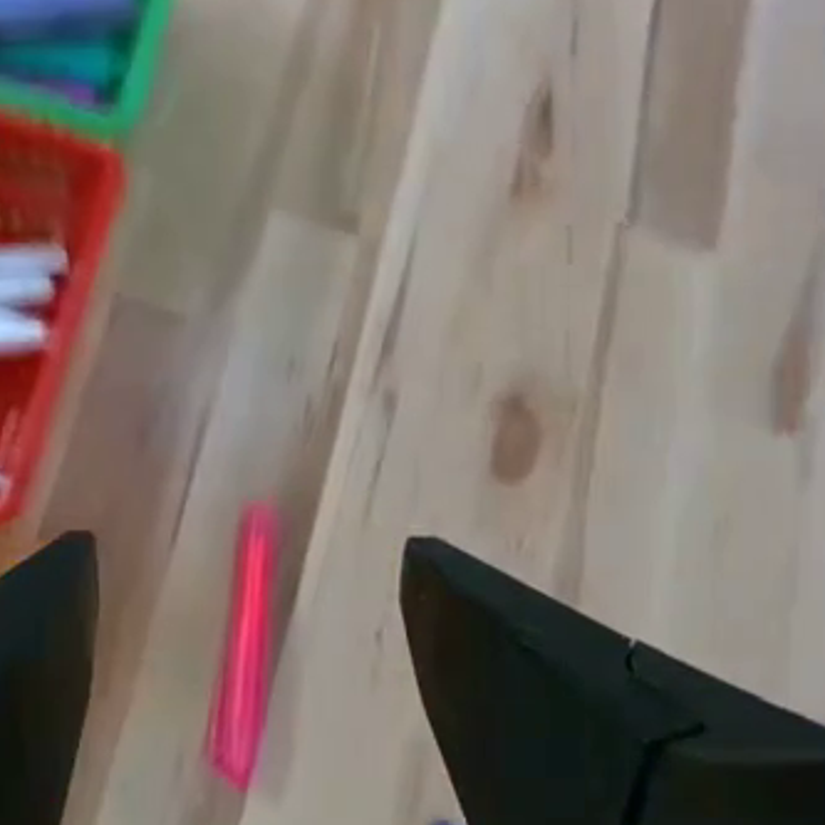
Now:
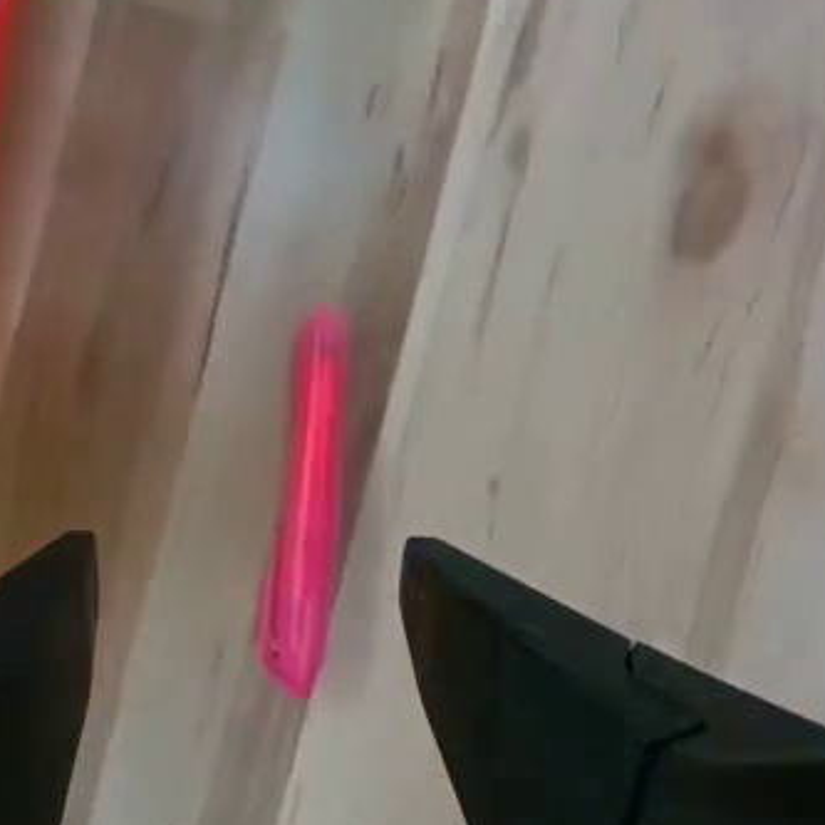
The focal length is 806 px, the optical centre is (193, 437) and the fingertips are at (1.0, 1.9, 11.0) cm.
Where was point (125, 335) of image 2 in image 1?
[120, 527]
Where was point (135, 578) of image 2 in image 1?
[119, 708]
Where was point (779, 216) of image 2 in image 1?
[560, 458]
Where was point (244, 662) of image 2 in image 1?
[197, 768]
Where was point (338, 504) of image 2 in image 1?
[267, 645]
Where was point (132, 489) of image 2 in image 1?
[120, 637]
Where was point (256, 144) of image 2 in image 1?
[214, 396]
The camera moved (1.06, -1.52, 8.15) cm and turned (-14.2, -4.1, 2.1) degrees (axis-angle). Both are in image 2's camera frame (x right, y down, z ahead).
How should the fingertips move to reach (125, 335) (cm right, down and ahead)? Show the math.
In image 1: (120, 527)
Lens distortion: small
Corrected for the turn = (120, 527) rotated by (14.2, 4.1, -2.1) degrees = (178, 328)
Disparity in x = 178 − 125 = 53 px
Pixels from centre = 178 − 193 = -15 px
Depth = (focal length × move right − pixels from centre × move ahead) / disparity = (806 × 1.06 − (-15) × 8.15) / 53 = (854.36 − (-122.25)) / 53 = 976.61 / 53 = 18.4 cm
Right of the camera = (x − centre x) × depth / focal length = (125 − 193) × 18.4 / 806 = -1.6 cm
Down from the camera = (y − centre y) × depth / focal length = (335 − 437) × 18.4 / 806 = -2.3 cm
Offset = (right, down, depth) − fingertips = (-1.6, -2.3, 18.4) − (1.0, 1.9, 11.0) = (-2.6, -4.2, 7.4) cm
Between the fingers? no
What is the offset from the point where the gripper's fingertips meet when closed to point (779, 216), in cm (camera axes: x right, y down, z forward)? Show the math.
In image 1: (560, 458)
Lens distortion: small
Corrected for the turn = (560, 458) rotated by (14.2, 4.1, -2.1) degrees = (640, 236)
Disparity in x = 640 − 779 = -139 px
Pixels from centre = 640 − 193 = 447 px
Depth = (focal length × move right − pixels from centre × move ahead) / disparity = (806 × 1.06 − 447 × 8.15) / (-139) = (854.36 − 3643.05) / (-139) = -2788.69 / (-139) = 20.1 cm
Right of the camera ≈ 14.8 cm
Down from the camera ≈ -5.6 cm
Offset = (right, down, depth) − fingertips = (14.8, -5.6, 20.1) − (1.0, 1.9, 11.0) = (13.8, -7.5, 9.1) cm
Between the fingers? no
